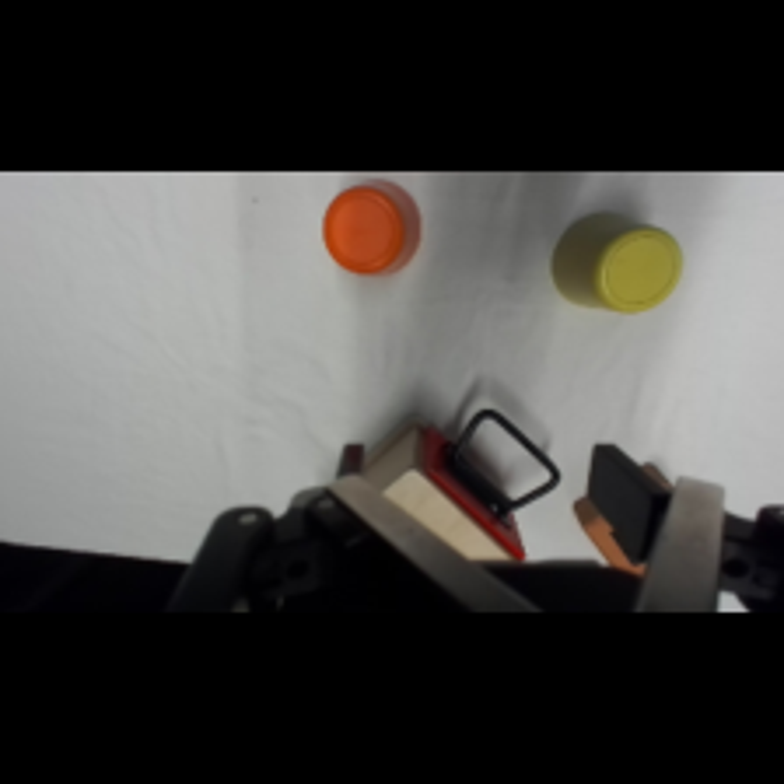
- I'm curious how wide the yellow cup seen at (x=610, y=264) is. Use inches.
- Around 2.3 inches
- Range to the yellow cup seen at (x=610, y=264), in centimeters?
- Around 29.1 centimeters
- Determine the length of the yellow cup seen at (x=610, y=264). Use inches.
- Around 3.8 inches
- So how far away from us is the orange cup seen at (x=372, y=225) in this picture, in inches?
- Around 11.6 inches
